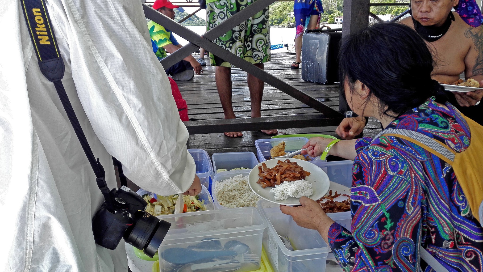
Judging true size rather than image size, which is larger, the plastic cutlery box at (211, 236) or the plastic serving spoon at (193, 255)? The plastic cutlery box.
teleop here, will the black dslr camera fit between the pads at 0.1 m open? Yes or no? No.
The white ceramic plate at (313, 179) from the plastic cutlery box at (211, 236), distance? 0.39 m.
